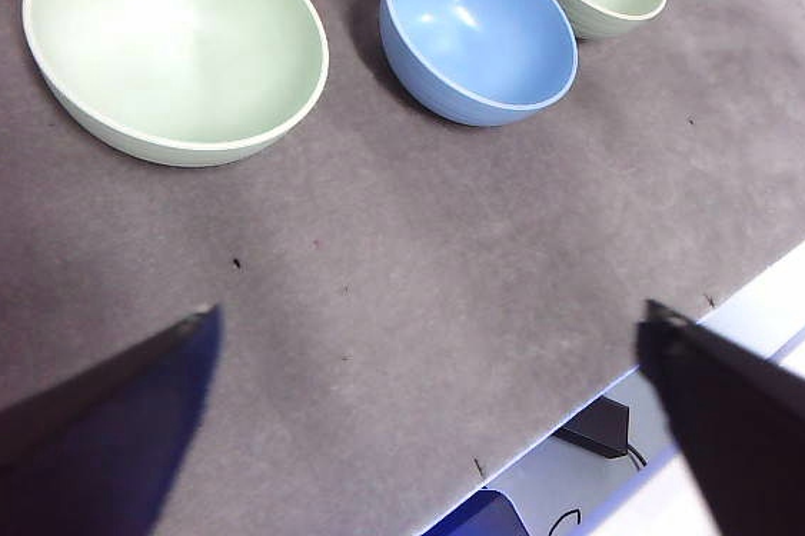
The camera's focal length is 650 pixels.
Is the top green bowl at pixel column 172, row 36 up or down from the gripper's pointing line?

Move up.

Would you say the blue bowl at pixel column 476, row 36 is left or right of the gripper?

Hmm, right.

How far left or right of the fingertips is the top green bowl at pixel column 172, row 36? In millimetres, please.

Should be 145mm left.

